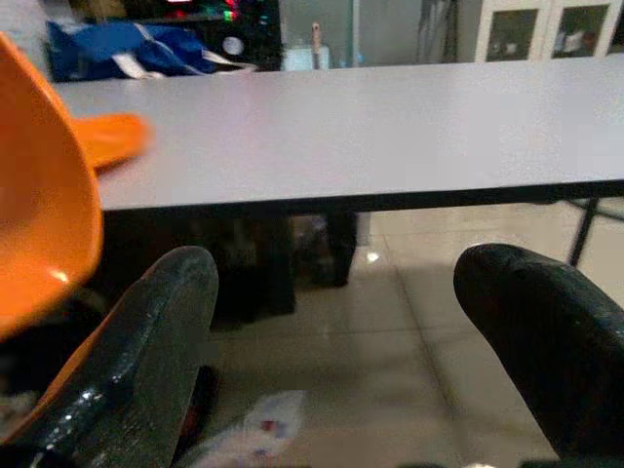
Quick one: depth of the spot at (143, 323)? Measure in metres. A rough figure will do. 0.06 m
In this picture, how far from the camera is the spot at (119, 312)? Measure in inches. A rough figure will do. 3 in
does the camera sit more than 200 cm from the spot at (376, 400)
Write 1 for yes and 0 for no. 0
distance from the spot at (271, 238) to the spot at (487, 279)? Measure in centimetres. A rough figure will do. 98 cm
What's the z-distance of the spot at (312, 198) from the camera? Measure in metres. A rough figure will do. 0.30 m
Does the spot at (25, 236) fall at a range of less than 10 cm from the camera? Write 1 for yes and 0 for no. 0
